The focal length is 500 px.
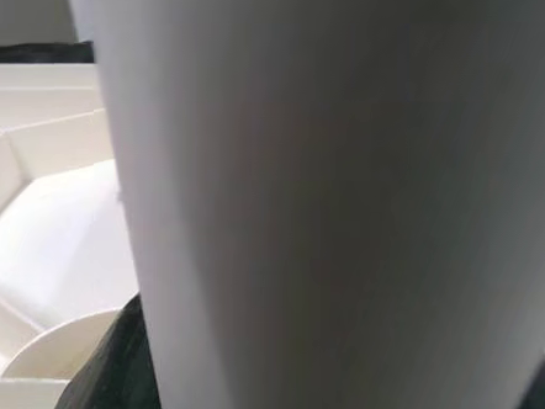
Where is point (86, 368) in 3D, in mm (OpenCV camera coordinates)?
(-25, 22, 64)

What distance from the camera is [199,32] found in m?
0.04

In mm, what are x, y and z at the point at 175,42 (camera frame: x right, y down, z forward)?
(-9, -15, 46)

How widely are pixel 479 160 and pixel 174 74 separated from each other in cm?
3.0

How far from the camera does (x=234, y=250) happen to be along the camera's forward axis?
0.05 m

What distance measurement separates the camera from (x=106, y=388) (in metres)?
0.06

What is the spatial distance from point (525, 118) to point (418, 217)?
0.042ft

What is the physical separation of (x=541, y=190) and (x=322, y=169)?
0.072 ft

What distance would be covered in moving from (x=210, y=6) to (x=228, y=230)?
2.1cm

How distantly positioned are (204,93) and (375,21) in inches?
0.64

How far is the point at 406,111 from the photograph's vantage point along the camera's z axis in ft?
0.14

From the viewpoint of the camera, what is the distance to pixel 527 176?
0.05 meters

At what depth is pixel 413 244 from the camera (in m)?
0.05

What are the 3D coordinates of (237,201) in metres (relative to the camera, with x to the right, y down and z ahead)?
(-0.003, 0.000, 0.049)

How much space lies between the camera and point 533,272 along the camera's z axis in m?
0.05

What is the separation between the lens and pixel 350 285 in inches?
1.97

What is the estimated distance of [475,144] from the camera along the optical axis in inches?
1.79
